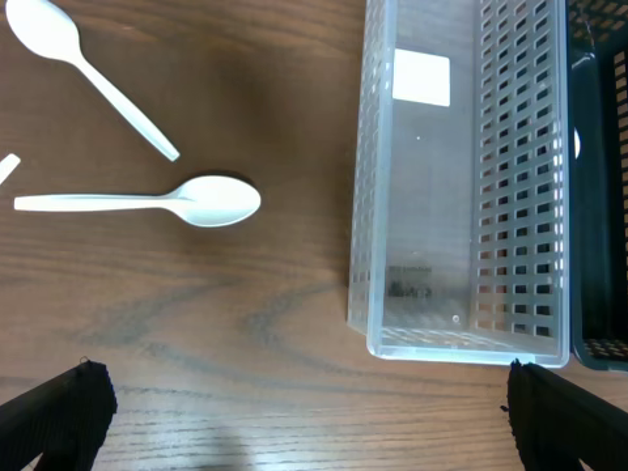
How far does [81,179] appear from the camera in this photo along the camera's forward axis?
0.296 m

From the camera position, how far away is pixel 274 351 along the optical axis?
310 millimetres

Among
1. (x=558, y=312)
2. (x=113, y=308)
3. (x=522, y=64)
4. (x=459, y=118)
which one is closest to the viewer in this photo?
(x=558, y=312)

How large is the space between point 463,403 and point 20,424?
13.03 inches

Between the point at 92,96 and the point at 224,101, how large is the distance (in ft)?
0.312

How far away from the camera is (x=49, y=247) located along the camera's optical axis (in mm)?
286

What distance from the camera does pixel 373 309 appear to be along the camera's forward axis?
0.241m

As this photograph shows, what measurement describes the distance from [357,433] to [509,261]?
169 millimetres

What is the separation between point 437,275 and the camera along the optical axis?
13.54 inches

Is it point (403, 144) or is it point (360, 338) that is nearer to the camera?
point (360, 338)

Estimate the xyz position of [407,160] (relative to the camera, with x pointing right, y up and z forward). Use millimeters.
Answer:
(77, 62, 352)

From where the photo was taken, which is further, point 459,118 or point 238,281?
point 459,118

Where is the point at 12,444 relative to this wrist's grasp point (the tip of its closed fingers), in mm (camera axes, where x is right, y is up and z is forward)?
(-45, 0, -29)

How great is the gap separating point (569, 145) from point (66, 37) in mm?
358

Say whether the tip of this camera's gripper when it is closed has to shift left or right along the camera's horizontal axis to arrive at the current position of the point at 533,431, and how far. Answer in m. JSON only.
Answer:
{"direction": "right", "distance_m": 0.046}

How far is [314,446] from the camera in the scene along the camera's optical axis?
307mm

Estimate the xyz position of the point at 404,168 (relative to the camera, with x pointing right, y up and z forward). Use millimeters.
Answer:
(74, 55, 350)

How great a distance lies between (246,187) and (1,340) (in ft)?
0.629

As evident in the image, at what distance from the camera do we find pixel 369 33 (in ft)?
1.117

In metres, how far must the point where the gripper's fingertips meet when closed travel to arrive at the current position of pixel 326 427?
0.241

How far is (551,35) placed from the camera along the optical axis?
294 mm

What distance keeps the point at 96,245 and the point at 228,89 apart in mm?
152

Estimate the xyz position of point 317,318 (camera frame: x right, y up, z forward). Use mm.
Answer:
(2, -62, 320)

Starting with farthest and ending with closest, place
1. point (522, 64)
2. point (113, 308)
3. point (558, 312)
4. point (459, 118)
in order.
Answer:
point (459, 118) → point (522, 64) → point (113, 308) → point (558, 312)

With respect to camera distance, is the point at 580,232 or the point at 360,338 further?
the point at 580,232

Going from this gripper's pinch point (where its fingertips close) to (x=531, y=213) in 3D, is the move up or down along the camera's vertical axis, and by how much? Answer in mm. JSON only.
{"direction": "up", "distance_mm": 49}

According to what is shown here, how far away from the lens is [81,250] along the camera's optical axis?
0.291m
